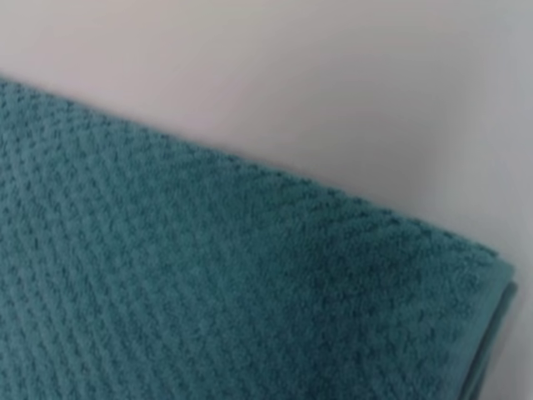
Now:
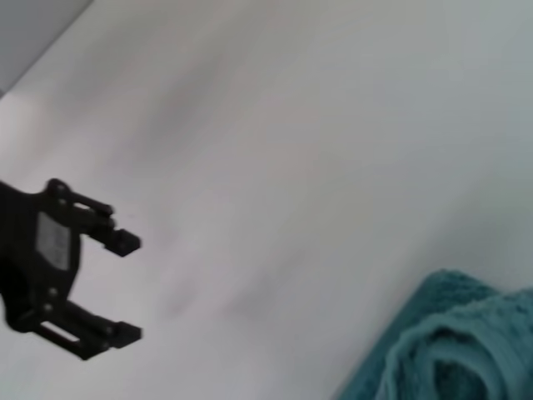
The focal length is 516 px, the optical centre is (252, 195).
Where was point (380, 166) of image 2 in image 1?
out of view
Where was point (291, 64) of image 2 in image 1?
out of view
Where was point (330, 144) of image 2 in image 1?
out of view
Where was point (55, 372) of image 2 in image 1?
out of view
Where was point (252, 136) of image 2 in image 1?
out of view
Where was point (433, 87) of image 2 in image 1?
out of view
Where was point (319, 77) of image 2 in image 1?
out of view
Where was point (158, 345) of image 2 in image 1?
out of view
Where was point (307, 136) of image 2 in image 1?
out of view
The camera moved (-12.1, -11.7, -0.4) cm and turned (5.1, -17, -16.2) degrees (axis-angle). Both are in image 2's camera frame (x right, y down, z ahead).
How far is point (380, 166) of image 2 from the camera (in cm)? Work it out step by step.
Same point in image 1: out of view, so can't triangulate
Depth ≈ 31.8 cm
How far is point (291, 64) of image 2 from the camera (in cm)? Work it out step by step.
Same point in image 1: out of view, so can't triangulate
Depth ≈ 38.0 cm
